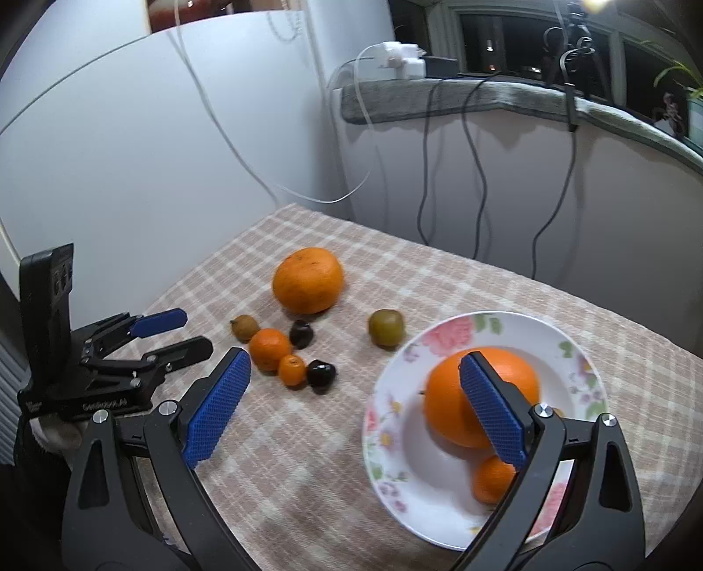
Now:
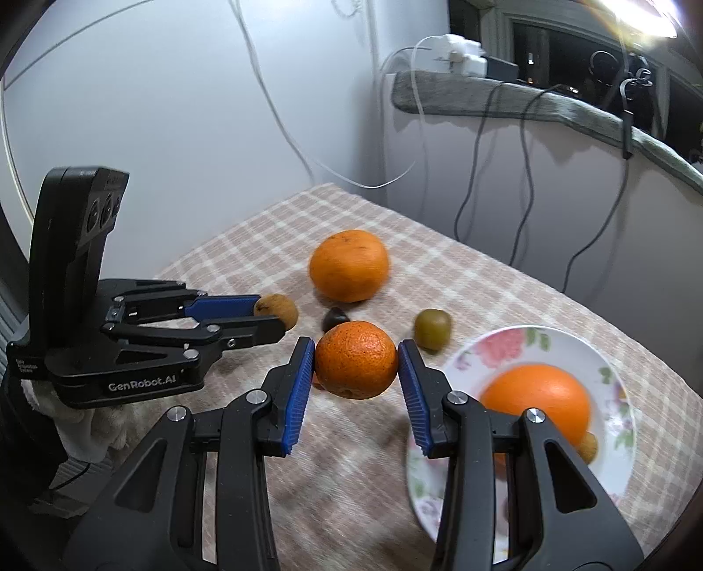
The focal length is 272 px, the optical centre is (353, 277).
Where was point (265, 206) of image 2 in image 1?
[235, 234]
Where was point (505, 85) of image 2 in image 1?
[444, 82]
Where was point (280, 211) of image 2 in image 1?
[248, 237]
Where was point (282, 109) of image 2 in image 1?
[238, 141]
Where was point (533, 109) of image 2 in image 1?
[473, 100]
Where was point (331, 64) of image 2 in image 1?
[279, 90]
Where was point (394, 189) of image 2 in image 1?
[357, 199]
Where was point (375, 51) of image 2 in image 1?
[320, 69]
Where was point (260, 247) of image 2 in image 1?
[233, 273]
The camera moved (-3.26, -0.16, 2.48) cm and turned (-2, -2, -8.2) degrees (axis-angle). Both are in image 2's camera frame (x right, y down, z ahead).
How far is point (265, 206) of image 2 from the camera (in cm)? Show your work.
In image 1: (235, 234)
Lens distortion: too large to triangulate
Estimated depth ≈ 42.0 cm
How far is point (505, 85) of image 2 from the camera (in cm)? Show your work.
In image 1: (444, 82)
Lens distortion: too large to triangulate
Estimated depth ≈ 27.6 cm
